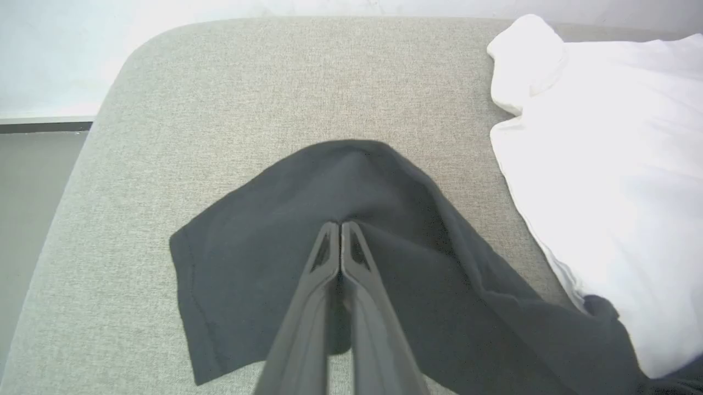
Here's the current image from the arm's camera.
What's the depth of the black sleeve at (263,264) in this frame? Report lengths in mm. 169
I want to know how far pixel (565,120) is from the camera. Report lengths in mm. 226
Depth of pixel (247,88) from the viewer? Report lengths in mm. 277
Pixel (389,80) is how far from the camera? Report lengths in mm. 272
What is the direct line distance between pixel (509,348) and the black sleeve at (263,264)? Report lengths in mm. 153
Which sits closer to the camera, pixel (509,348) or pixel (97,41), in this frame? pixel (509,348)
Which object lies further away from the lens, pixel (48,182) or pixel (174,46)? pixel (48,182)
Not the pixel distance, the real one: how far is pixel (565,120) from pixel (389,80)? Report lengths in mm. 162
